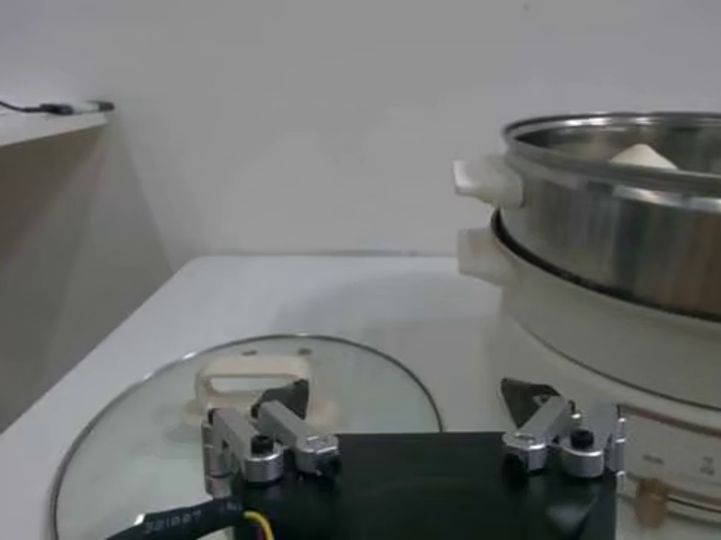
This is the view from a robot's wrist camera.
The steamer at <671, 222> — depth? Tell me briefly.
23.1 centimeters, roughly.
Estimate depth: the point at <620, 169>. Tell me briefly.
Roughly 24.1 centimeters from the viewpoint.
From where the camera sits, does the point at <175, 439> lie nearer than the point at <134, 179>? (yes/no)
yes
